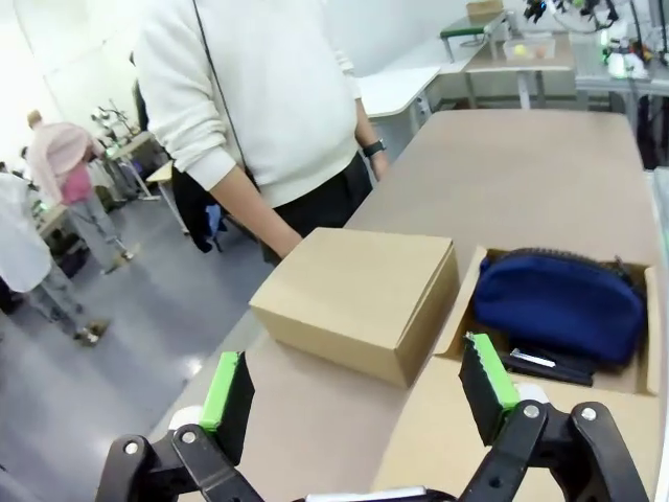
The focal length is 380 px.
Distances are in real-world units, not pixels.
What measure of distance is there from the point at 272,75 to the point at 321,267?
0.390m

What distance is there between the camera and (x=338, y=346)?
0.460 meters

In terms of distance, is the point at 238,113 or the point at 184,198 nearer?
the point at 238,113

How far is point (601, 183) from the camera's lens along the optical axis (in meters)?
0.597

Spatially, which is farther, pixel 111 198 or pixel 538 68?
pixel 111 198

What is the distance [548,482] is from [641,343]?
0.742 ft

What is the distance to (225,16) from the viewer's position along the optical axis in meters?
0.573

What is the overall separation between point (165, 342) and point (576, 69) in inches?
102.46

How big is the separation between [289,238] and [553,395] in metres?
0.553

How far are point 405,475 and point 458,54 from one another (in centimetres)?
222.6

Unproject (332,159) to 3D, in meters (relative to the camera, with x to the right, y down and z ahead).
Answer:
(-0.003, -0.212, 0.811)

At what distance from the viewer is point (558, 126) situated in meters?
0.804

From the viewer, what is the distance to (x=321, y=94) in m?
0.729

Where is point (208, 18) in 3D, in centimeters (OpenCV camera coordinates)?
(-22.5, -42.6, 55.9)

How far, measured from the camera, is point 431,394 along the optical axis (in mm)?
339

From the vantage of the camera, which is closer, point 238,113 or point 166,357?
point 238,113

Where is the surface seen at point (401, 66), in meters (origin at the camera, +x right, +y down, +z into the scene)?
(0.396, -1.115, 2.012)

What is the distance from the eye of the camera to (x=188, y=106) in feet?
1.943

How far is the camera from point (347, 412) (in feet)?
1.459

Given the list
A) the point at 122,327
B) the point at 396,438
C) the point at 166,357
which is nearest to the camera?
the point at 396,438

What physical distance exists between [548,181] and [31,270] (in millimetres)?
2592

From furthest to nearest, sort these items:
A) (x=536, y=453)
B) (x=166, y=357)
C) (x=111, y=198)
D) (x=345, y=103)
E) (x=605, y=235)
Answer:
(x=111, y=198)
(x=166, y=357)
(x=345, y=103)
(x=605, y=235)
(x=536, y=453)

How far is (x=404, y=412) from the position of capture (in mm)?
336
